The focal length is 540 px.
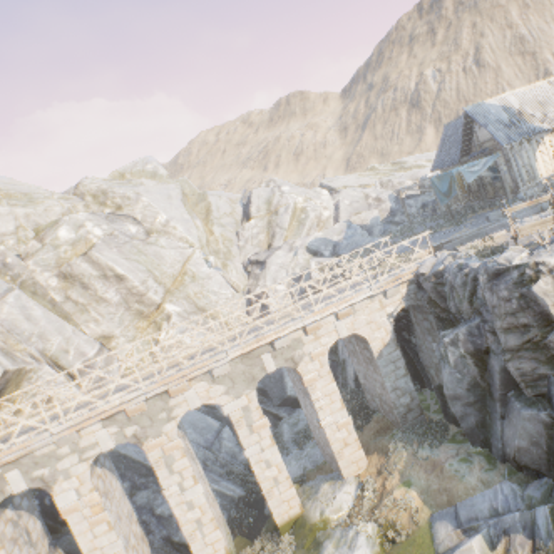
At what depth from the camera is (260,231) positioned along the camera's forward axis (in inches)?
1670

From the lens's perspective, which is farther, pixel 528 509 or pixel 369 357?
pixel 369 357

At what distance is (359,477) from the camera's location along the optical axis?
2124 cm

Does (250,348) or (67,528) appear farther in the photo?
(67,528)

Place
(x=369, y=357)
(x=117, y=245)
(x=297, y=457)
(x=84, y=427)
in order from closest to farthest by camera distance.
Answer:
(x=84, y=427), (x=369, y=357), (x=297, y=457), (x=117, y=245)

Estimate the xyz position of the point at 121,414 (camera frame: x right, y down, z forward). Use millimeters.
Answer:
(-5115, 4722, 19835)

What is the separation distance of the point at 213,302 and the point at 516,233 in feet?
82.3

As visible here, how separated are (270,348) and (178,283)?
59.6 feet

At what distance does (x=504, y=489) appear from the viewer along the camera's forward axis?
52.9 ft

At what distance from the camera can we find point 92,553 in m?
19.8

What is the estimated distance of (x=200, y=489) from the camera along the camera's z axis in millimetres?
20322

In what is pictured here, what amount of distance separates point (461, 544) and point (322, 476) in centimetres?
889

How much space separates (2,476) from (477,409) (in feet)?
52.2

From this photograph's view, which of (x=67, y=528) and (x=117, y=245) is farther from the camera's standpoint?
(x=117, y=245)

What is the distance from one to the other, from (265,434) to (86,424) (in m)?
6.08

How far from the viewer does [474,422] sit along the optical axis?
18.7 meters

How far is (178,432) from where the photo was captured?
20.8 meters

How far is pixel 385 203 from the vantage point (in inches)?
1747

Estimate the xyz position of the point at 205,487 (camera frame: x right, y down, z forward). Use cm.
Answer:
(-256, 817, 2178)

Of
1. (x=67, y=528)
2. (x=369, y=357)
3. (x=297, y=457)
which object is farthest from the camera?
(x=297, y=457)

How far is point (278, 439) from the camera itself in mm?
29946

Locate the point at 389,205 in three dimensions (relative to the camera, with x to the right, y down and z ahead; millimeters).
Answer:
(9647, -6044, 44053)

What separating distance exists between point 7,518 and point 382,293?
1535 centimetres
